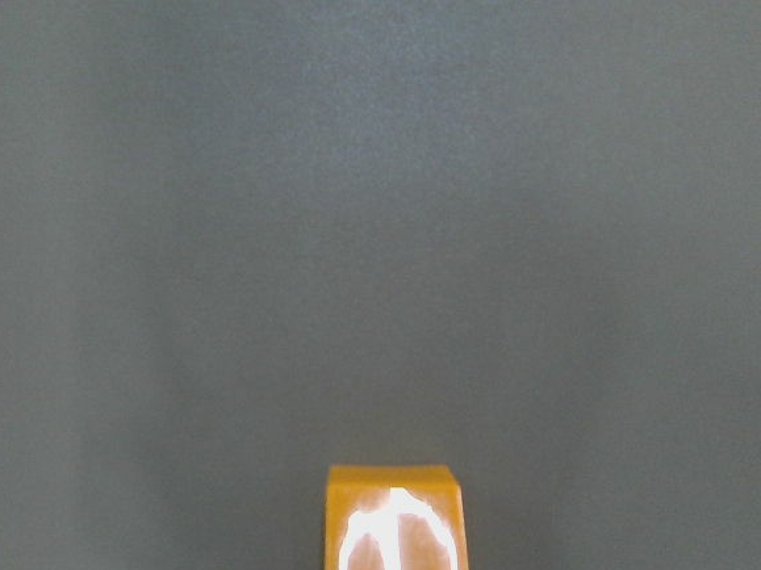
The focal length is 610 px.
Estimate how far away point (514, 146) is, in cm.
16.1
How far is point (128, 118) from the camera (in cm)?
16.3
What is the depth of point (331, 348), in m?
0.161
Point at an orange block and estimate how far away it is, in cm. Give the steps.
Position in the image: (397, 564)
Edge pixels: (325, 548), (465, 548)
Apparent size = 465 − 325 = 140 px
Real size ≈ 2.9 cm
Depth = focal length × real size ÷ apparent size = 610 × 2.9 ÷ 140 = 12.6 cm
